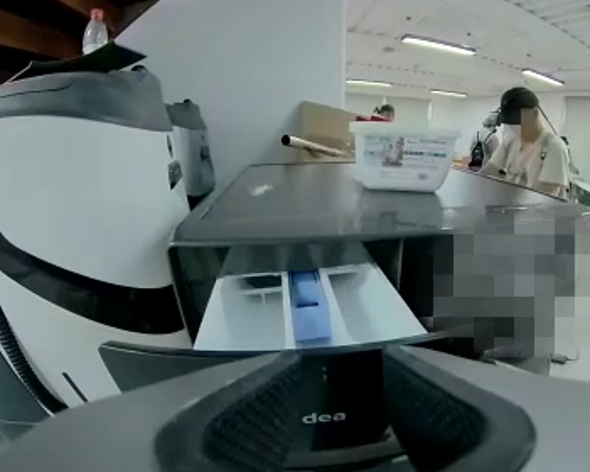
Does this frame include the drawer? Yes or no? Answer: Yes
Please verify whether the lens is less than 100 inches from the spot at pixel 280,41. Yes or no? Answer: Yes
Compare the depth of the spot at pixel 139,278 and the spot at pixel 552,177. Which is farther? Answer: The spot at pixel 552,177 is further away.
